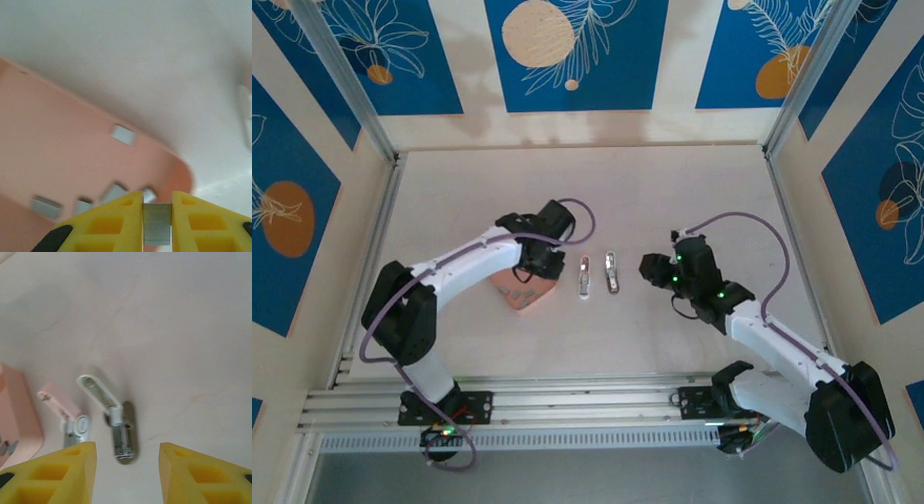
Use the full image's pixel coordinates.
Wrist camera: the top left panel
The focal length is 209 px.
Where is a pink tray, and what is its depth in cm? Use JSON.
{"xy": [48, 146], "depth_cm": 17.9}
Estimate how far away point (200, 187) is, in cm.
18.1
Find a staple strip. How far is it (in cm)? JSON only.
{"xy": [158, 229], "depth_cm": 8.5}
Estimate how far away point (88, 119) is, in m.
0.172
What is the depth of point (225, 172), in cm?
17.7
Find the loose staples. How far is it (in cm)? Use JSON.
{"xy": [123, 134], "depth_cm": 17.0}
